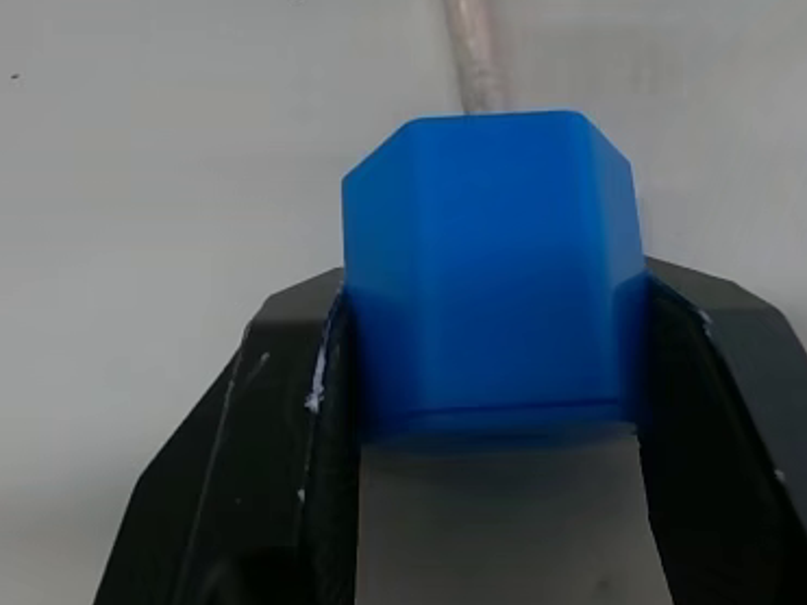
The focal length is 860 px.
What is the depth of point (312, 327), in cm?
7.7
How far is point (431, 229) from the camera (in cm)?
8.0
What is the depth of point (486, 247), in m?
0.08
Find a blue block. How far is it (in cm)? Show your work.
Pixel: (490, 275)
Edges: (485, 116), (503, 436)
Span in the image = sqrt((503 - 485)^2 + (436 - 116)^2) = 321 px
Real span ≈ 3.0 cm
Distance from the camera = focal length * real span / span in the image = 860 * 3.0 / 321 = 8.0 cm
